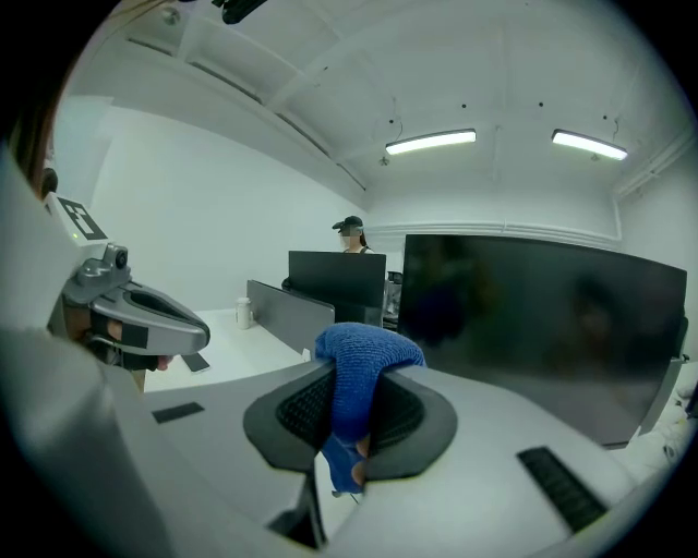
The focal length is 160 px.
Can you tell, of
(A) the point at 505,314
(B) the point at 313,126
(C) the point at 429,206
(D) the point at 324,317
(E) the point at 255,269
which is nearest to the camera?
(A) the point at 505,314

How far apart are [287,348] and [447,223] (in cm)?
292.3

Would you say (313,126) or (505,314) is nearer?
(505,314)

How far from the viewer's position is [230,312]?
1.041 m

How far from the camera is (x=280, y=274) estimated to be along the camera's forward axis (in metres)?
2.003

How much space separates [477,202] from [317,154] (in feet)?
9.428

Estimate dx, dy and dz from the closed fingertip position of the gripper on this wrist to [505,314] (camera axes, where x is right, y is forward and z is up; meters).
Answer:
(0.224, 0.077, 0.000)

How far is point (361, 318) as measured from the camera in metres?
0.714

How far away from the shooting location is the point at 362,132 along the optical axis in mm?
2082

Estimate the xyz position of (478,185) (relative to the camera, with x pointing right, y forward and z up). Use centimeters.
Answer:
(221.6, 229.2, 163.2)

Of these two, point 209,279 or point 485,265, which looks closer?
point 485,265

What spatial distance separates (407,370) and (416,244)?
0.228m

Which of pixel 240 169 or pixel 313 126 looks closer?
pixel 240 169

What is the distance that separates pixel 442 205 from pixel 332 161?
2.212 metres

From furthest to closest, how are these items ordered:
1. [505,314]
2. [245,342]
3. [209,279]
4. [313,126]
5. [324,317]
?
[313,126] > [209,279] > [245,342] > [324,317] > [505,314]

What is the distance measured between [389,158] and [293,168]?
1795 mm

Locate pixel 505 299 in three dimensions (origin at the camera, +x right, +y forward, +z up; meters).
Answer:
(0.216, 0.184, -0.031)

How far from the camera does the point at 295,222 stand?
7.003 feet

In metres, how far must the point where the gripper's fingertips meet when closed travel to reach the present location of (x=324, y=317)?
0.473

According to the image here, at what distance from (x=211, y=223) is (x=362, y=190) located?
3191 millimetres

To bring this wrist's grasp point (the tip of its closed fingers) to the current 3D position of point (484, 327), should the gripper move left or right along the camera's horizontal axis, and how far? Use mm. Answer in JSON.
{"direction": "right", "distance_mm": 201}

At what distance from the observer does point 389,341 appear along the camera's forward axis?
0.091m

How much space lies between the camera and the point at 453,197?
257.9 cm

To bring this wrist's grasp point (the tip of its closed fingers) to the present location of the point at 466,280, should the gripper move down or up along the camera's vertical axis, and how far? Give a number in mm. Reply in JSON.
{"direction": "up", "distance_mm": 48}

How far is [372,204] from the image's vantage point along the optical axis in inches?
142.61

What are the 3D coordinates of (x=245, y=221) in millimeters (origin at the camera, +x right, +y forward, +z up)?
(-1195, 1599, 623)

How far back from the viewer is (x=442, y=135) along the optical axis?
1442mm
